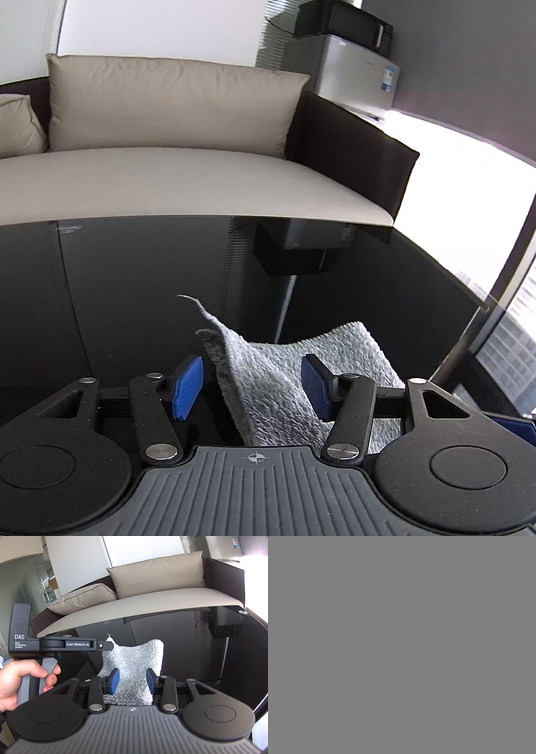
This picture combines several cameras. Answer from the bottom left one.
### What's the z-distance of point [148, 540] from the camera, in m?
1.082

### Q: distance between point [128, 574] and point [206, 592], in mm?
730

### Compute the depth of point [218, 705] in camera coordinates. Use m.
0.049

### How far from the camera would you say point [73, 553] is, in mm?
1349

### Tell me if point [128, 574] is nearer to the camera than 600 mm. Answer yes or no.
No

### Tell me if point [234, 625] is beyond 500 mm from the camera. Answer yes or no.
No

